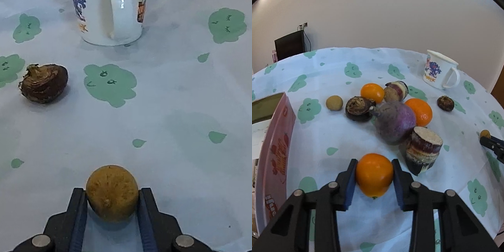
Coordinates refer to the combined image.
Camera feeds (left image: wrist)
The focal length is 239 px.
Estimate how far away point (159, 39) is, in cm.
25.1
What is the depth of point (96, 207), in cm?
11.2
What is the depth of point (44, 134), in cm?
16.7
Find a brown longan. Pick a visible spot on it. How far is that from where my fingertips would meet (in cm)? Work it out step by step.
Where the fingertips would meet: at (112, 199), depth ≈ 12.9 cm
Brown longan: at (112, 197), depth ≈ 10.8 cm
Forward = object depth - fingertip depth = 10.8 - 12.9 = -2.1 cm
Right of the fingertips ≈ 0.0 cm
Down from the fingertips ≈ -0.7 cm
Distance = √(forward² + right² + down²) = √((-2.1)² + 0.0² + (-0.7)²) = 2.2 cm
